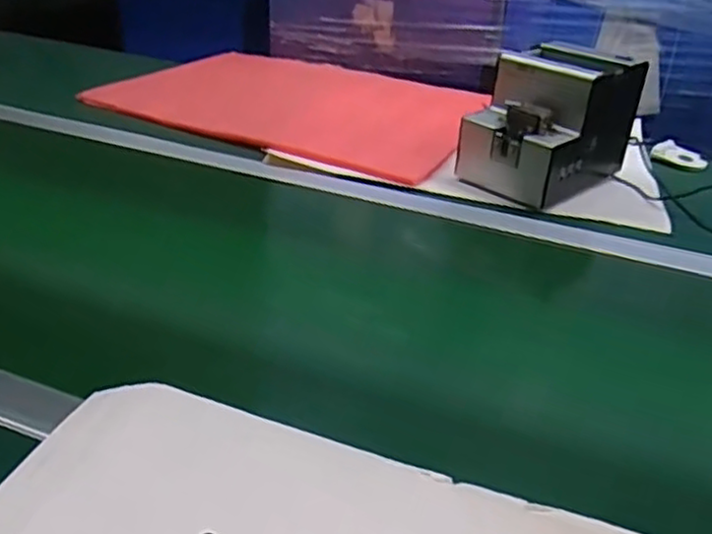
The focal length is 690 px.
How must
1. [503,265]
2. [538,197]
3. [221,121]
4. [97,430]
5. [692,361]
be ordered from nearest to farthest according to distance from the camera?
[97,430] → [538,197] → [221,121] → [692,361] → [503,265]

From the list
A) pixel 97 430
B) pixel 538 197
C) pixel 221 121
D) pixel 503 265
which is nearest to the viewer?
pixel 97 430

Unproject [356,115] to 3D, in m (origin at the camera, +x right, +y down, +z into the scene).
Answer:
(0.001, -0.234, 1.062)

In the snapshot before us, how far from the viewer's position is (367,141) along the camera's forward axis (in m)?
0.97

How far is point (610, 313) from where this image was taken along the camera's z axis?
1.17 metres

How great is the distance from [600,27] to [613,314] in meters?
0.46

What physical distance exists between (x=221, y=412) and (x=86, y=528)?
0.346 ft

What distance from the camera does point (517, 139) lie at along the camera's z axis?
2.563 feet

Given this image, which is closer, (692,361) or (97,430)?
(97,430)

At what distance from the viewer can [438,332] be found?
1.27 m

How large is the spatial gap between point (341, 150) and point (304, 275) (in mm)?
454

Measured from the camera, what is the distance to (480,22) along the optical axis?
113.1cm

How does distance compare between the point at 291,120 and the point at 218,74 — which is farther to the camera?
the point at 218,74

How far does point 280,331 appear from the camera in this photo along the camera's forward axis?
137.5cm

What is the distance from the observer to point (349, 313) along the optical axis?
131.4 centimetres

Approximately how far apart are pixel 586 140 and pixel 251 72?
0.63m

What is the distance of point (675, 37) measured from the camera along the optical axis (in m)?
1.05

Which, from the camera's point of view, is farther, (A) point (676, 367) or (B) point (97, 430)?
(A) point (676, 367)

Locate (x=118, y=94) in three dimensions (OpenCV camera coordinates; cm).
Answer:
(-35.8, -26.1, 101.7)

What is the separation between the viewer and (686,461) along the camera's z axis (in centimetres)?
109.2

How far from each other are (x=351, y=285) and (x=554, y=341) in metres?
0.38

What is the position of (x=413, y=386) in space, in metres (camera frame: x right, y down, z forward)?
(0.105, 0.222, 1.277)

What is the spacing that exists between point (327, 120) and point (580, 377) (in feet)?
2.00
